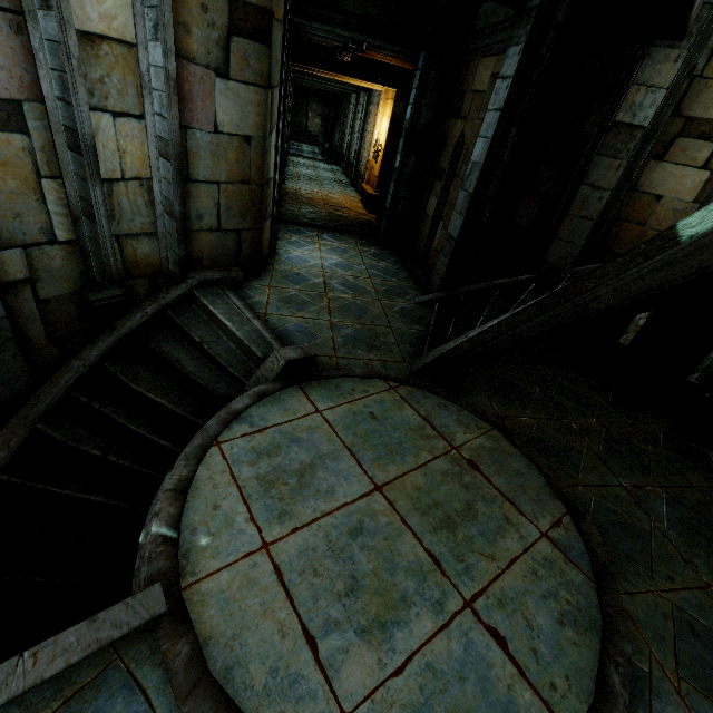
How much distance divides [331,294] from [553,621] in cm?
494

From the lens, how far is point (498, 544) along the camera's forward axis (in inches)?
111

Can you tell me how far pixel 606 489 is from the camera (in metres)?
3.56

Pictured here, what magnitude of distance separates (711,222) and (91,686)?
4566 millimetres

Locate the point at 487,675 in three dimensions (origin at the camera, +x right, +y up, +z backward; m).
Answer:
(0.78, -1.89, -2.11)

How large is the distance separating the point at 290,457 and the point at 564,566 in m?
2.35

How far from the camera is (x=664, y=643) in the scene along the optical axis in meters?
2.46

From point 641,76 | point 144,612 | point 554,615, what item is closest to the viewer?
point 144,612

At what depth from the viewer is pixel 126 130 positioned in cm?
394

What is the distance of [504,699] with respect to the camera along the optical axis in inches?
80.2

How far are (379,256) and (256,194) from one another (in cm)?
361

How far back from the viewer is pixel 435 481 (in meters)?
3.22

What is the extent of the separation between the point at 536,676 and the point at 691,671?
45.1 inches

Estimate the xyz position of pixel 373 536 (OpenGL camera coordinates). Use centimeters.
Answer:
(13, -135, -268)

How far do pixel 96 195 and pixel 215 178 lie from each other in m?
1.43

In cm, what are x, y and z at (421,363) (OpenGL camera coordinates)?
(82, -9, -446)

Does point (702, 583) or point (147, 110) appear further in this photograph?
point (147, 110)

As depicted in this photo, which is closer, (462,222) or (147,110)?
(147,110)

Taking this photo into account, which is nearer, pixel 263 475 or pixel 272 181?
pixel 263 475

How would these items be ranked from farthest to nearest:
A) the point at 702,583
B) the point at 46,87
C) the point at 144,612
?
the point at 46,87
the point at 702,583
the point at 144,612

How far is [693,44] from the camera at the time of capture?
12.6 feet

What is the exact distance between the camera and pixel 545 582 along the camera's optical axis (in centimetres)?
265

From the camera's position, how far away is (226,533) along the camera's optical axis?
2492 mm
